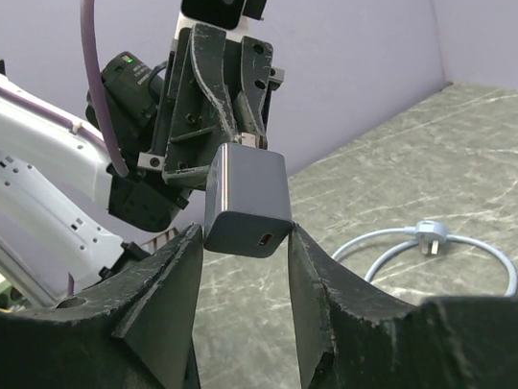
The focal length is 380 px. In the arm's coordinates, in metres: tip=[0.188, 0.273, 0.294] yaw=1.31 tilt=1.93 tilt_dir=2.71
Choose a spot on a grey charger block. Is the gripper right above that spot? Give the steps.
Grey charger block: pixel (247, 194)
Where the gripper would land: (242, 234)
Offset right in the picture ≈ 0.011 m
Offset up in the picture ≈ -0.007 m, after correcting for the viewing angle (in raw pixels, the point is above the landing spot)
Picture right, in the arm's axes = (cos(yaw), sin(yaw)) = (cos(1.31), sin(1.31)) = (0.258, 0.966)
Picture up, in the arm's axes = (-sin(yaw), cos(yaw)) = (-0.966, 0.258)
Move = offset right × picture right + offset up × picture up = 0.011 × (0.258, 0.966) + (-0.007) × (-0.966, 0.258) = (0.010, 0.009) m
Goal = tip + move = (0.188, 0.273) + (0.010, 0.009) = (0.198, 0.282) m
Distance to move = √(0.010² + 0.009²) = 0.013 m
Lined up (within 0.02 m)? 0.013 < 0.02, so yes
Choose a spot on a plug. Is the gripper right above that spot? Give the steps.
Plug: pixel (432, 232)
Where the gripper would land: (242, 234)
Offset right in the picture ≈ 0.123 m
Offset up in the picture ≈ 0.254 m
Picture right, in the arm's axes = (cos(yaw), sin(yaw)) = (cos(1.31), sin(1.31)) = (0.258, 0.966)
Picture up, in the arm's axes = (-sin(yaw), cos(yaw)) = (-0.966, 0.258)
Move = offset right × picture right + offset up × picture up = 0.123 × (0.258, 0.966) + 0.254 × (-0.966, 0.258) = (-0.214, 0.184) m
Goal = tip + move = (0.188, 0.273) + (-0.214, 0.184) = (-0.026, 0.457) m
Distance to move = √((-0.214)² + 0.184²) = 0.282 m
Lined up (within 0.02 m)? 0.282 ≥ 0.02, so no
